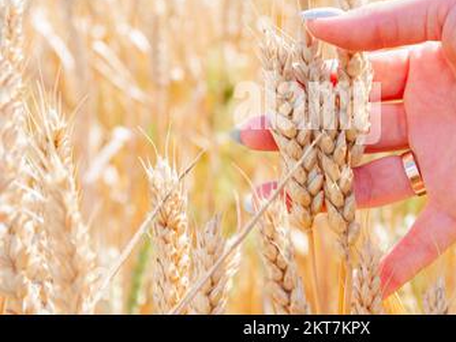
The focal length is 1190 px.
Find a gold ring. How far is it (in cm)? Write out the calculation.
Location: (412, 173)
Endpoints: (406, 153), (421, 195)
Span in pixels = √((421 - 406)² + (195 - 153)²) = 45 px
Actual span ≈ 2.0 cm
Distance = focal length · actual span / span in pixels = 1190 · 2.0 / 45 = 52.9 cm
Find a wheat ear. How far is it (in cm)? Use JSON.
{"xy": [344, 128], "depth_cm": 44.6}
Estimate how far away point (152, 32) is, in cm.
72.6
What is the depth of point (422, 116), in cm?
54.5
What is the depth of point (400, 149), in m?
0.551
